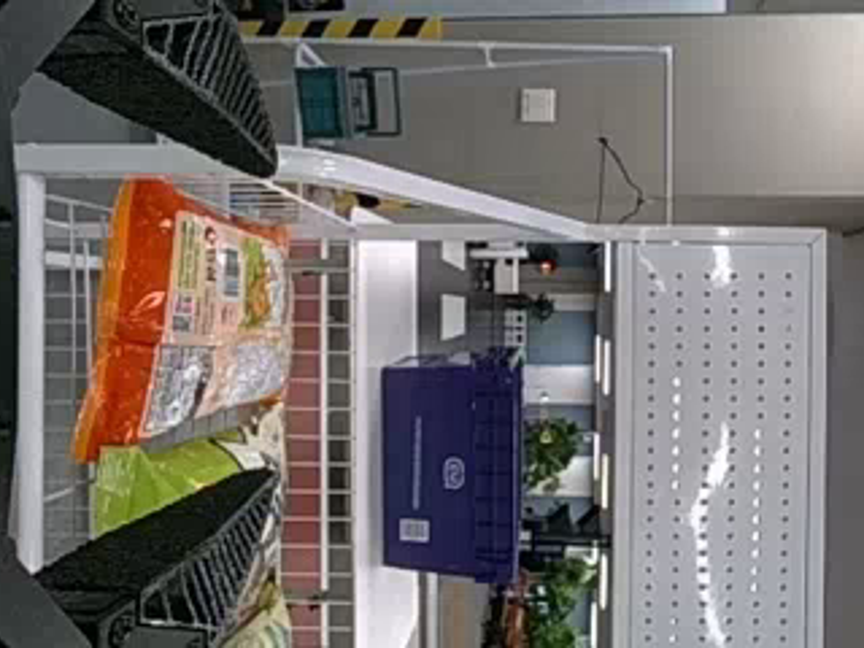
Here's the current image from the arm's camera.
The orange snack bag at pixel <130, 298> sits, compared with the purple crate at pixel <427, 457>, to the left in the photo.
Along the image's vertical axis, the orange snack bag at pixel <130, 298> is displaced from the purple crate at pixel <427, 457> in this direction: up.
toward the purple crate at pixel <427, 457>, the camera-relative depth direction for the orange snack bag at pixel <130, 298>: farther
